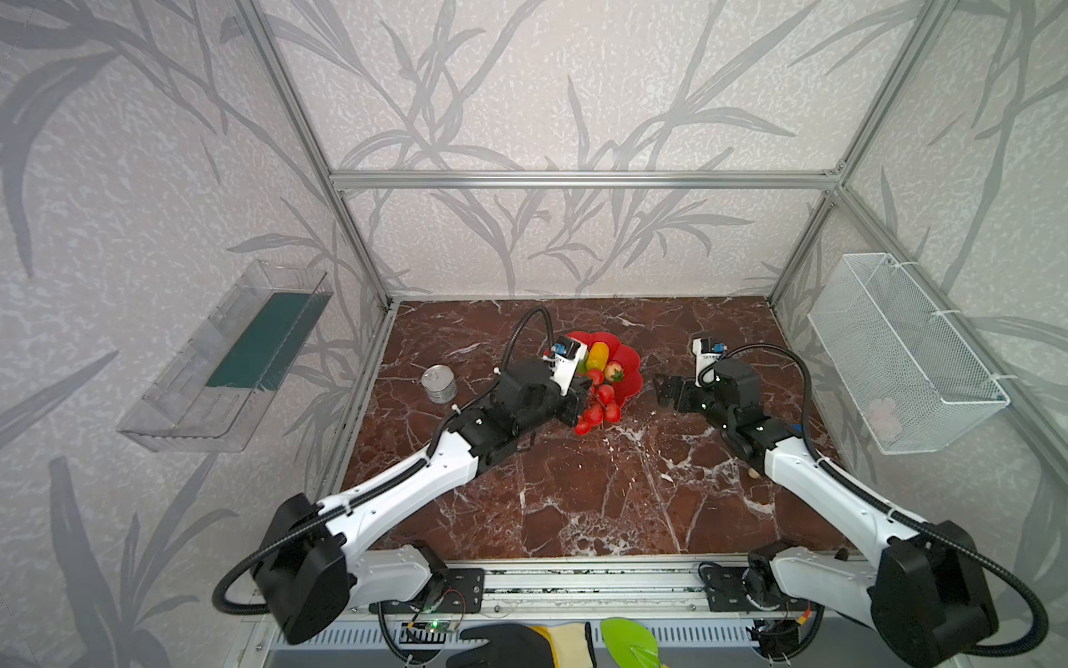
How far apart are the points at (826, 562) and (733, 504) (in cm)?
29.0
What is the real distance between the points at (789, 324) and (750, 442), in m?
0.761
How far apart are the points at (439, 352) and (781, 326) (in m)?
1.008
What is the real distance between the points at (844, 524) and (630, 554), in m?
0.423
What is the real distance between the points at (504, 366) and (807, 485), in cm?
43.0
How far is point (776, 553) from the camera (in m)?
0.661
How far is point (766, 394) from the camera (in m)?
1.036
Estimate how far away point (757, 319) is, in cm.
119.5
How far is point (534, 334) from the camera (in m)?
1.161
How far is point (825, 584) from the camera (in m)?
0.549
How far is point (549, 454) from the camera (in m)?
0.930
